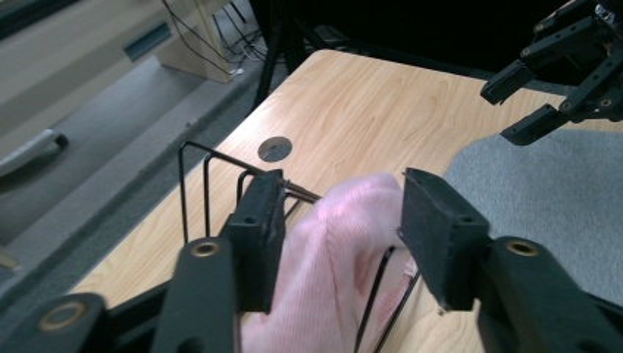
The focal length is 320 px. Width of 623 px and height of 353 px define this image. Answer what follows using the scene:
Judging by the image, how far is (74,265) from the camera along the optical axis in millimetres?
1086

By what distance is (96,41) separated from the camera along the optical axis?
1.106 meters

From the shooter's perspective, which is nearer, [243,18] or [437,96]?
[437,96]

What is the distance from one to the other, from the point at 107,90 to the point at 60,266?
1.076 meters

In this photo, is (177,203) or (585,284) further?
(177,203)

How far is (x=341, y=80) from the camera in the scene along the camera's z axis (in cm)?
52.5

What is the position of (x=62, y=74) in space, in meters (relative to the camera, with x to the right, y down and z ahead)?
(-0.833, -0.342, 1.056)

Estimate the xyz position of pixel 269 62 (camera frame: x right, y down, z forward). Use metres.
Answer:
(-0.185, -0.498, 1.390)

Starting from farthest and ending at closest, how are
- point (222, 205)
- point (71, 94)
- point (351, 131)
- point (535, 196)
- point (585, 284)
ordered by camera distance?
1. point (71, 94)
2. point (351, 131)
3. point (222, 205)
4. point (535, 196)
5. point (585, 284)

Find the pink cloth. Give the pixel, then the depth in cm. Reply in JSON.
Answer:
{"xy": [338, 249], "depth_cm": 13.4}

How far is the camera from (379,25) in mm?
1431

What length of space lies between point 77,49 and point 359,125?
111.4 cm

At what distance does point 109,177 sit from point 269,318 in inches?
56.97

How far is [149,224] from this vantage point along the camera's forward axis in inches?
15.90

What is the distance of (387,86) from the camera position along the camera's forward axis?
497 millimetres

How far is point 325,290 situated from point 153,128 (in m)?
1.575

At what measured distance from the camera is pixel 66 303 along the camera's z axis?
0.052 meters

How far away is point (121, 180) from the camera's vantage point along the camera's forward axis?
1.306 m
